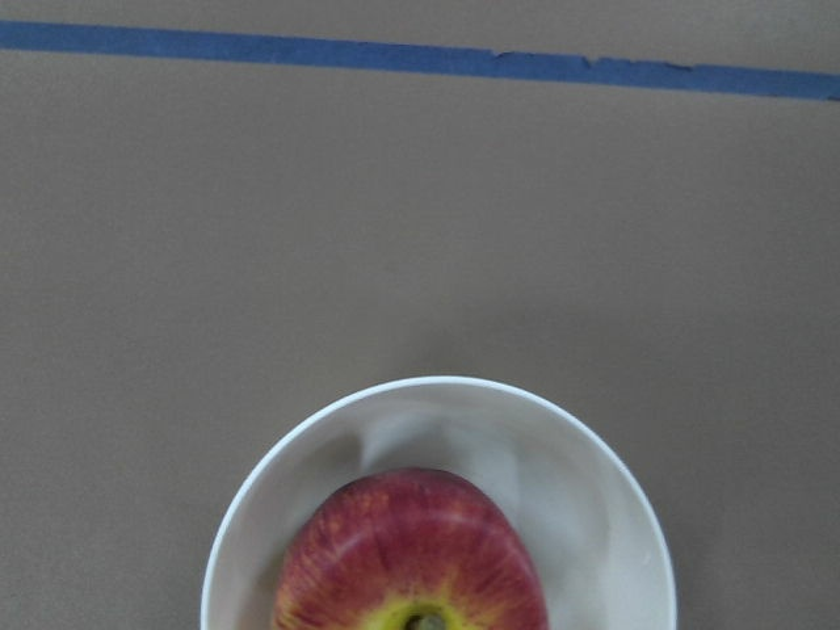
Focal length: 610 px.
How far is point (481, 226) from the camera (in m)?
0.20
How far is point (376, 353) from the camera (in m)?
0.20
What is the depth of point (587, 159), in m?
0.21
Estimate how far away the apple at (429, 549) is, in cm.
16.2
